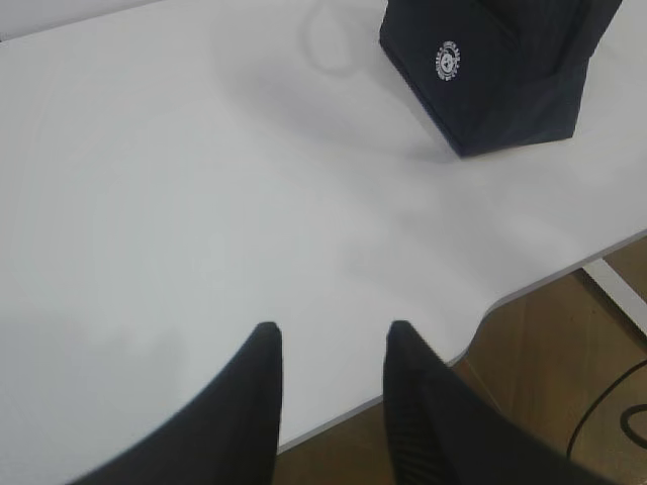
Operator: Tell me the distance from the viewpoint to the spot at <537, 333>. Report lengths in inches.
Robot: 46.0 inches
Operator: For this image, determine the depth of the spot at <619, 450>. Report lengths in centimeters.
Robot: 101.7 centimeters
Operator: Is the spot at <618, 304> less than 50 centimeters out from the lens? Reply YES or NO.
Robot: NO
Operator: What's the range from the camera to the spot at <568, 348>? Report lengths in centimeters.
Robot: 114.5 centimeters
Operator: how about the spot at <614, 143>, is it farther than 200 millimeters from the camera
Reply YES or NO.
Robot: YES
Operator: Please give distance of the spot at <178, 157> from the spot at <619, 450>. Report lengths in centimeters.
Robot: 105.2 centimeters
